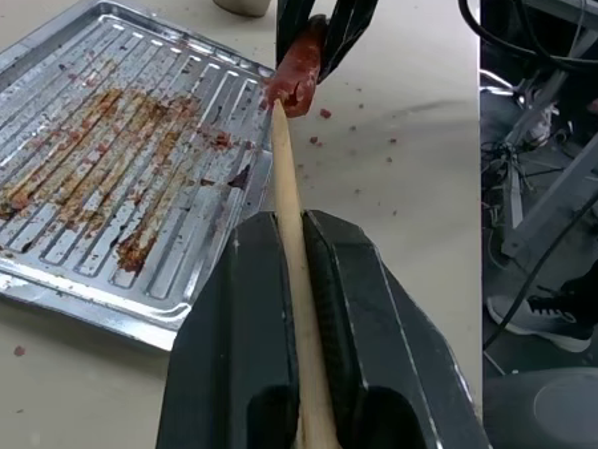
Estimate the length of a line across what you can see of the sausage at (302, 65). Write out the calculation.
Actual size ≈ 1.5 cm
Opposite edges: (284, 60), (319, 70)
Size in pixels = √((319 − 284)² + (70 − 60)²) = 36 px
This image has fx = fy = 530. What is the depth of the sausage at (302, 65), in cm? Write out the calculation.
Depth = focal length × actual size ÷ size in pixels = 530 × 1.5 ÷ 36 = 22.1 cm
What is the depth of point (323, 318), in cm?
7.2
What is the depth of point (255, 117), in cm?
29.4
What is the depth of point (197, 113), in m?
0.281
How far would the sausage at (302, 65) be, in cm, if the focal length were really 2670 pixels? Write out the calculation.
Depth = focal length × actual size ÷ size in pixels = 2670 × 1.5 ÷ 36 = 111.2 cm
